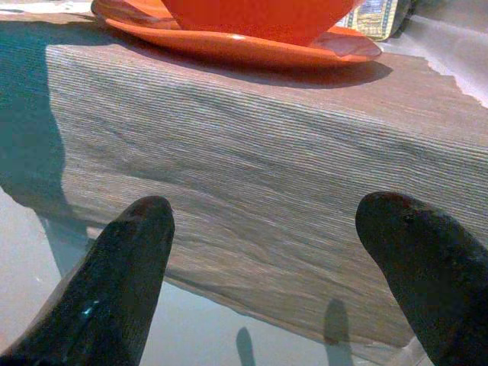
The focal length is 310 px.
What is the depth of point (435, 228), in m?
0.07
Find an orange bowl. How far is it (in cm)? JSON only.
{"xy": [295, 22], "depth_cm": 19.7}
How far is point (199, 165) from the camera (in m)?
0.18
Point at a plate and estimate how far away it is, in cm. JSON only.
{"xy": [145, 19], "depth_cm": 21.9}
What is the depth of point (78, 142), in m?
0.20
